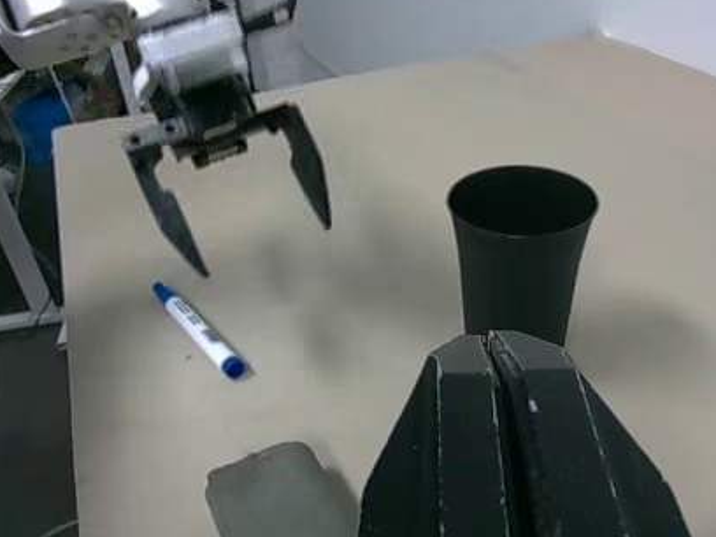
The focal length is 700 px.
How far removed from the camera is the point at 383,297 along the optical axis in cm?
49.4

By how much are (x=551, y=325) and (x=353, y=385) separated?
125mm

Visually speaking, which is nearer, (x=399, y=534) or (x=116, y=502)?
(x=399, y=534)

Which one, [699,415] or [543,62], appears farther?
[543,62]

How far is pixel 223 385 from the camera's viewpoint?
437mm

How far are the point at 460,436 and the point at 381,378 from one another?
361 mm

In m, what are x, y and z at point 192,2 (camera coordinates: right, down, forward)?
(-0.087, -0.140, 0.375)

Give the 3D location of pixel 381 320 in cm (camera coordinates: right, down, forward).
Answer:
(1.7, 3.6, 47.3)

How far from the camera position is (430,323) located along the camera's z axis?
0.465 m

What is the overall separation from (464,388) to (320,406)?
346 mm

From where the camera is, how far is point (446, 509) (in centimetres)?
6.1

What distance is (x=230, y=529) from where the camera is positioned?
0.323 metres

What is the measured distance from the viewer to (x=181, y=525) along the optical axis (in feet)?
1.158

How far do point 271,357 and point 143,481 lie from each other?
0.367ft

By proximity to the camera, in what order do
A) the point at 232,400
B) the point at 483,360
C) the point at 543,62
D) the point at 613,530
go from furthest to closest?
the point at 543,62, the point at 232,400, the point at 483,360, the point at 613,530

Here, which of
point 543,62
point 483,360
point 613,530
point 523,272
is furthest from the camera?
point 543,62

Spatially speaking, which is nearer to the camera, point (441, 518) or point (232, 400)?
point (441, 518)

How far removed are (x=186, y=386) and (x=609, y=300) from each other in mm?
286

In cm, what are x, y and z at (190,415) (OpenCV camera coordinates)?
(-9.9, 8.8, 41.7)

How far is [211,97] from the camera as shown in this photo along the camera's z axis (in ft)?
1.284

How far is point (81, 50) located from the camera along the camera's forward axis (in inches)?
15.64

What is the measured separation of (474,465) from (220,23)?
0.353m

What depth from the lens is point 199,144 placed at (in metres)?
0.403
